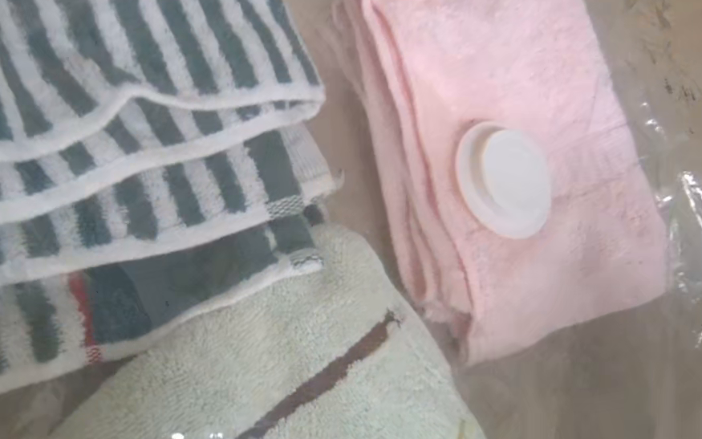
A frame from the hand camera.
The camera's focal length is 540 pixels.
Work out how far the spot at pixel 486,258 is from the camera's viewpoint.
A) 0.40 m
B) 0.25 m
B)
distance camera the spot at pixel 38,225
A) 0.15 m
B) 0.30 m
A)
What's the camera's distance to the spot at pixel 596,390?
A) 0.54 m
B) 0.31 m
B)
